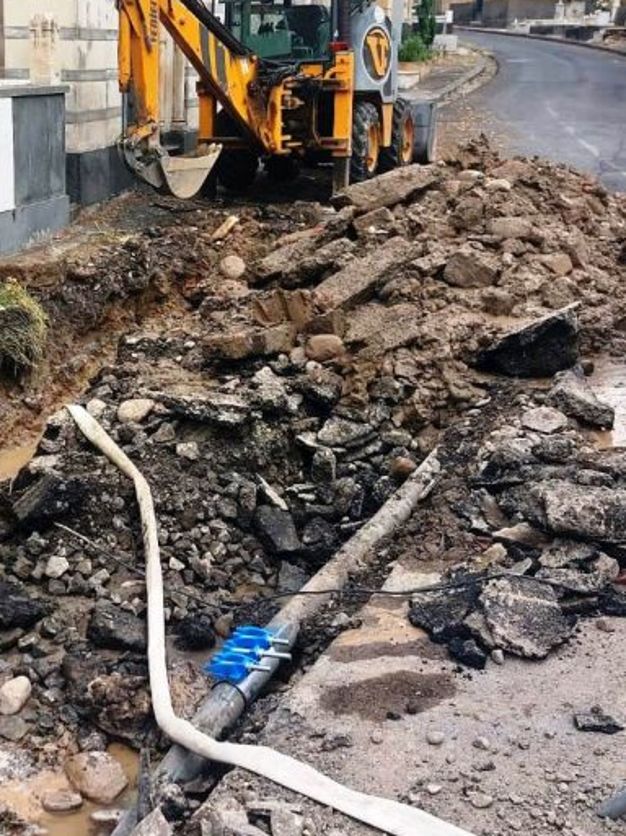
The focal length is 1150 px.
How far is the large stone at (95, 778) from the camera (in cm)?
432.0
